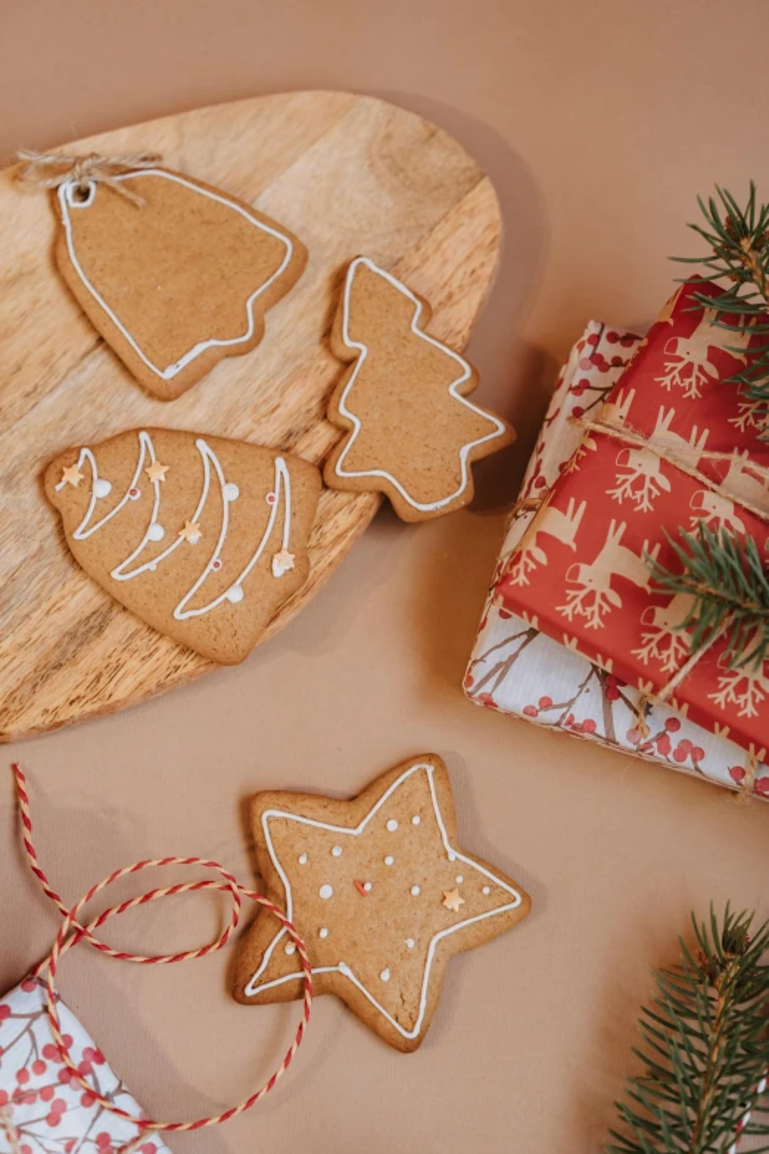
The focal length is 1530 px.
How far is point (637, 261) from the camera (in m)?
0.54
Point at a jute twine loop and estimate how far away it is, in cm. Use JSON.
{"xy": [83, 170], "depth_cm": 48.8}
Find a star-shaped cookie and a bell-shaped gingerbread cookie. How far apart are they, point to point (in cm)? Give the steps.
Star-shaped cookie: pixel (373, 898), depth ≈ 46.1 cm
Bell-shaped gingerbread cookie: pixel (190, 532), depth ≈ 46.5 cm
Offset in the image plane ≈ 12.3 cm
Depth offset = 46.5 - 46.1 = 0.4 cm
Total distance = √(offset in the image plane² + depth offset²) = √(12.3² + 0.4²) = 12.3 cm
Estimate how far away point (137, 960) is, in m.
0.45
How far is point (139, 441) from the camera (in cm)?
47.1
